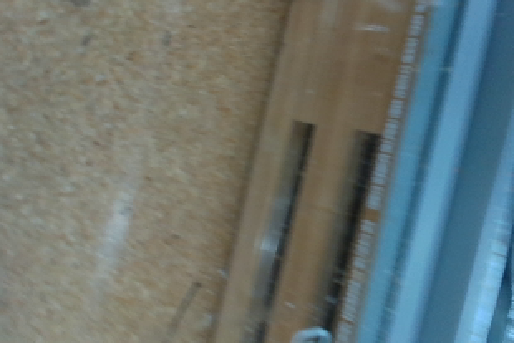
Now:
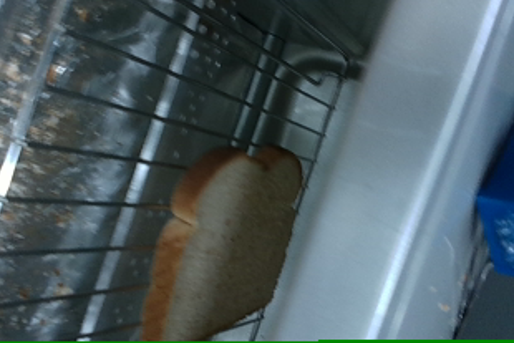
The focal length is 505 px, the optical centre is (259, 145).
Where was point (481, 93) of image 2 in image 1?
out of view
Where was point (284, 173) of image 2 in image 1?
out of view
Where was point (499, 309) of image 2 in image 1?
out of view
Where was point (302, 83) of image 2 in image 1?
out of view
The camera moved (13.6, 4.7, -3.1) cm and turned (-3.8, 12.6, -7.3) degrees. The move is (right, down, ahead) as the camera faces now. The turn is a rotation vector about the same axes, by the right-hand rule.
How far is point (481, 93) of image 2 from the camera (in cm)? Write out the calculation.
Match in image 1: out of view, so can't triangulate
Depth: about 12.3 cm
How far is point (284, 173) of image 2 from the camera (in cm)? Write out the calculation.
Match in image 1: out of view, so can't triangulate
Depth: about 26.8 cm
